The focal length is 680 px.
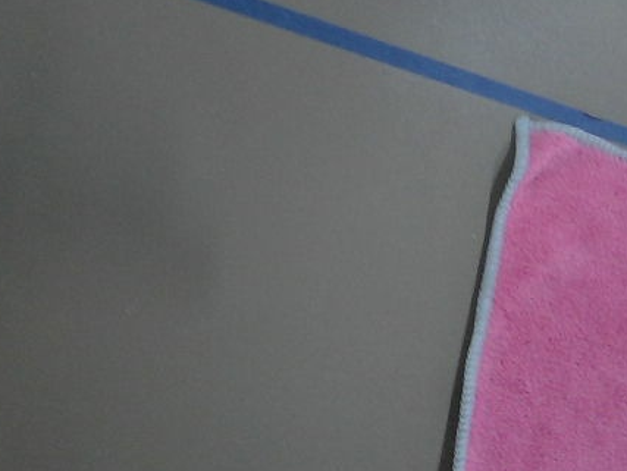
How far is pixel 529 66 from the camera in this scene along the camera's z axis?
1.103ft

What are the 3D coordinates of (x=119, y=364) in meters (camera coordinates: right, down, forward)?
(-0.073, 0.049, 0.267)

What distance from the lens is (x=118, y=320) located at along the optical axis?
26.8cm

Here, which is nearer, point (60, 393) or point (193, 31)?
point (60, 393)

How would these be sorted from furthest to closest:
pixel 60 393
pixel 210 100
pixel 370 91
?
pixel 370 91
pixel 210 100
pixel 60 393

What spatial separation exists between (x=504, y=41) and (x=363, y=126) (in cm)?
9.2

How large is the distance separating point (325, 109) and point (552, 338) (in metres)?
0.15

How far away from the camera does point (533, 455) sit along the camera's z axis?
1.006 ft

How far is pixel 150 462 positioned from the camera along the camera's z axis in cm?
26.6

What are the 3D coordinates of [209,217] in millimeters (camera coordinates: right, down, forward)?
(-43, -7, 283)

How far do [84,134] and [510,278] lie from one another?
19.7cm

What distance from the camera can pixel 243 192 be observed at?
0.29 metres

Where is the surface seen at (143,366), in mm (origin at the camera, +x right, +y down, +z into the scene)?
(-65, 50, 269)

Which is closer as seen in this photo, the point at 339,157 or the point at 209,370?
the point at 209,370

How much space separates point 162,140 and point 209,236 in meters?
0.04

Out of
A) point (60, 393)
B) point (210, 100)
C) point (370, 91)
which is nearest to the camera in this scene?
point (60, 393)

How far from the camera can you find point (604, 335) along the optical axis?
0.32 metres

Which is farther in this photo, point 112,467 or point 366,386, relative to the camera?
point 366,386

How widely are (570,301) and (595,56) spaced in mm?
132

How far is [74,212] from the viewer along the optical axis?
0.27 m

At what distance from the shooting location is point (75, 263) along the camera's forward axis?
0.27 meters

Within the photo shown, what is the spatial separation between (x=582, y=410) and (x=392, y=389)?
0.09 metres

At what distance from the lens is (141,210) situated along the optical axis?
10.84 inches
